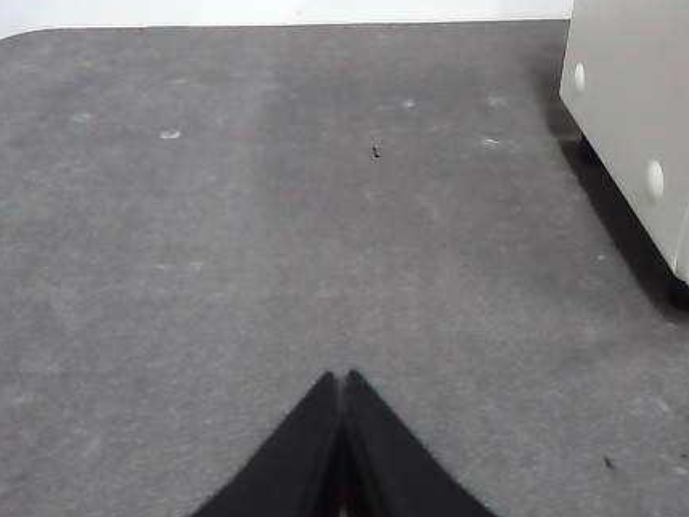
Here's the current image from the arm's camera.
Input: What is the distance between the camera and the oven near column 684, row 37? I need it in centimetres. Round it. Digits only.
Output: 29
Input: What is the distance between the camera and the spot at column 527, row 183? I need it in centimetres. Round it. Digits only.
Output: 44
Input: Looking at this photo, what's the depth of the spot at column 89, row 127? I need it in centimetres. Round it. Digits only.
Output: 51
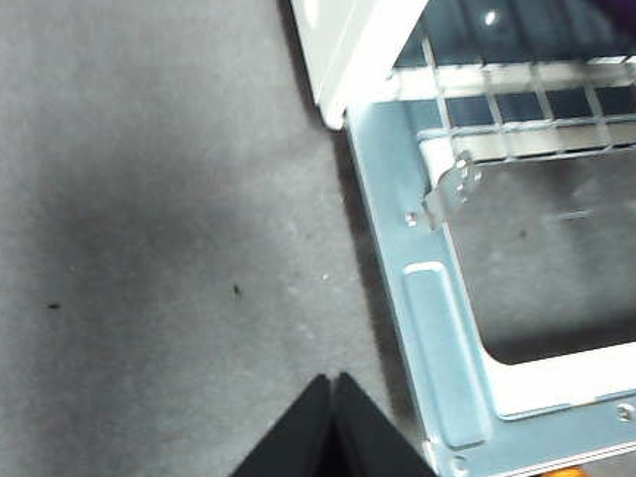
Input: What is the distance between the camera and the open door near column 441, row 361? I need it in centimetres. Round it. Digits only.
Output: 26
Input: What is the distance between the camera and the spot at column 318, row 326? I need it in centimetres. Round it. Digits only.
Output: 30
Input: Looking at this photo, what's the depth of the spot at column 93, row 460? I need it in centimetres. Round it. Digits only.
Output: 26
